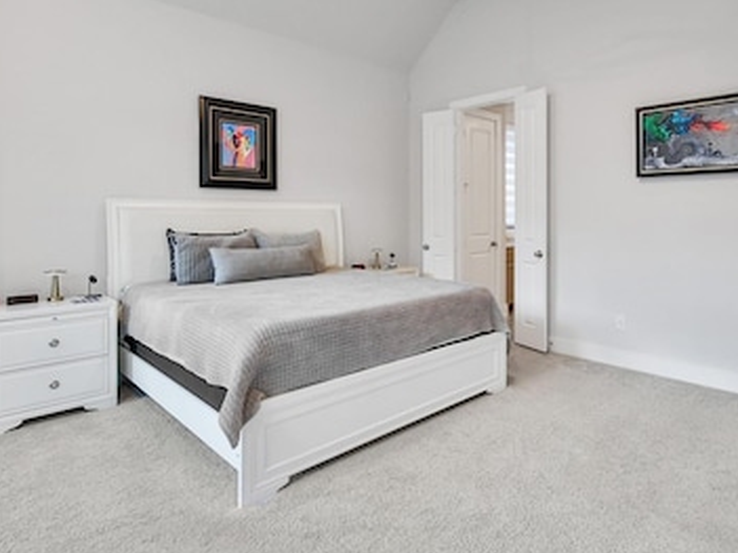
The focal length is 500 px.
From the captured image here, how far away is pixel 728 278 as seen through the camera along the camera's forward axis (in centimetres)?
306

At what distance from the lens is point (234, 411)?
216cm

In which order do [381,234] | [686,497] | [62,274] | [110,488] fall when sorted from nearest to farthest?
1. [686,497]
2. [110,488]
3. [62,274]
4. [381,234]

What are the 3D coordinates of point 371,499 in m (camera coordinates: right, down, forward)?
(0.04, 0.92, 2.21)

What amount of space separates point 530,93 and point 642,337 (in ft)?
7.15

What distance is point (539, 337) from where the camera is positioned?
4.17m

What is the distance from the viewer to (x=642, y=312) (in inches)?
140

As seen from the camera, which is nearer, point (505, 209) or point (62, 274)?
point (62, 274)

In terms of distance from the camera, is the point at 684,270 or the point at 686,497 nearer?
the point at 686,497

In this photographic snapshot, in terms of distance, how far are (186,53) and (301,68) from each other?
3.38 ft

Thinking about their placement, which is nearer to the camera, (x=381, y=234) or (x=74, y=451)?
(x=74, y=451)

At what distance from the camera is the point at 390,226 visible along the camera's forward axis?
540 cm

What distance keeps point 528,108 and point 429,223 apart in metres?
1.59

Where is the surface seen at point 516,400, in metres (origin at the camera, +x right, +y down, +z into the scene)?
(0.96, 0.77, 3.15)

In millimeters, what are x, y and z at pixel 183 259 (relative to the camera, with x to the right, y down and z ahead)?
(-1257, -146, 3730)

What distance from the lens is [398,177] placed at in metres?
5.42

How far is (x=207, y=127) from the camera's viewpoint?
410 cm

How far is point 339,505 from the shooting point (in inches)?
86.1

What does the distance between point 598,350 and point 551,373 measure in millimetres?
542

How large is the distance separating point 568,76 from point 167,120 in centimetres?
321

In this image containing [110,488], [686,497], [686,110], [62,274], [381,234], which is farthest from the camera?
[381,234]

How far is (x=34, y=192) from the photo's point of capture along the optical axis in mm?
3541

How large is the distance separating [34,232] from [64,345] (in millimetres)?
884
